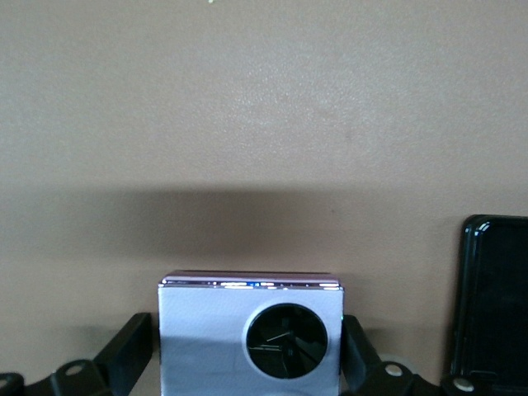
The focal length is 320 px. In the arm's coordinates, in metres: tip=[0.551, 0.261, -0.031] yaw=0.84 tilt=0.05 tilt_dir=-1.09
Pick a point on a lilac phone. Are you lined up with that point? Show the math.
Lilac phone: at (205, 330)
Where the gripper would land: (246, 322)
Offset right in the image ≈ -0.013 m
Offset up in the image ≈ 0.017 m (measured parallel to the ground, though from here the point appears below the landing spot)
Image right, in the arm's axes = (cos(yaw), sin(yaw)) = (cos(0.84), sin(0.84)) = (0.667, 0.745)
Image up, in the arm's axes = (-sin(yaw), cos(yaw)) = (-0.745, 0.667)
Move = offset right * image right + offset up * image up = -0.013 * (0.667, 0.745) + 0.017 * (-0.745, 0.667) = (-0.021, 0.002) m
New position = tip + move = (0.551, 0.261) + (-0.021, 0.002) = (0.530, 0.263) m
Distance to move = sqrt((-0.021)^2 + 0.002^2) = 0.021 m
Lined up (within 0.02 m)? 0.021 >= 0.02, so no
